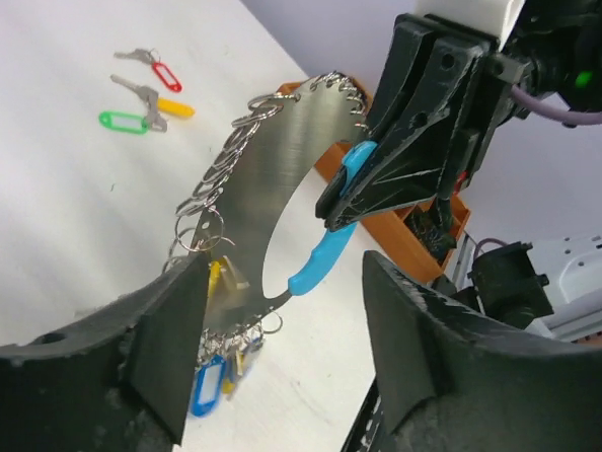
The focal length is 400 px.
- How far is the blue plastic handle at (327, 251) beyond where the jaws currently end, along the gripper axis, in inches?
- 2.4 in
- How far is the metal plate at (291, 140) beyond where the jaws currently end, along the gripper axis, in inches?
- 2.5 in
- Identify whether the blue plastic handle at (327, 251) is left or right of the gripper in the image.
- Right
